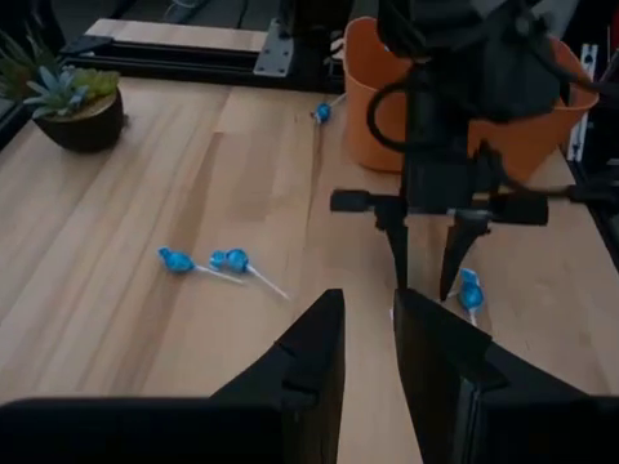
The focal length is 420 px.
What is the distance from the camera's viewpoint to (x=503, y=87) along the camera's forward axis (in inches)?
10.93

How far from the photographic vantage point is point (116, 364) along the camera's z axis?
1.154 ft

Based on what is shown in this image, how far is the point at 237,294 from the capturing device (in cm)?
39.8

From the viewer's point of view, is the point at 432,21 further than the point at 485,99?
Yes

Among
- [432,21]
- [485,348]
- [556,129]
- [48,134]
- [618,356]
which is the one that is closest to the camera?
[485,348]

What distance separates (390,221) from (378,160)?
0.469 ft

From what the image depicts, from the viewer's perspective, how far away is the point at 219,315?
38.4 cm

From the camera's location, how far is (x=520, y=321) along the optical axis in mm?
386

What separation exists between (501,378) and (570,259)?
1.488 feet

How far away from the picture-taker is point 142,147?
537 millimetres

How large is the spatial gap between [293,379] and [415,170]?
28.5 cm

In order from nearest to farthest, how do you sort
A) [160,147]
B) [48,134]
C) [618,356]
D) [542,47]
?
[542,47], [618,356], [48,134], [160,147]

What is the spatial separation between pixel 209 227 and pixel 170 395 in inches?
7.03

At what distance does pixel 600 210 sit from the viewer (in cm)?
48.7

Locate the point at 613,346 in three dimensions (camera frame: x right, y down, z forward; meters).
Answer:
(0.282, 0.106, 0.372)

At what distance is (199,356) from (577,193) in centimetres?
46.7

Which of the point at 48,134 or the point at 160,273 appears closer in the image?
the point at 160,273

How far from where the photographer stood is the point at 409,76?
0.359 metres

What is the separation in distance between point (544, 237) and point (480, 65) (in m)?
0.257

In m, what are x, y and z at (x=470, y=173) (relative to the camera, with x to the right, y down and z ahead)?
(0.121, -0.044, 0.311)

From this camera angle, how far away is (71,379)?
1.126 ft

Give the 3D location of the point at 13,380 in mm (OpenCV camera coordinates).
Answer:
(-238, 120, 341)
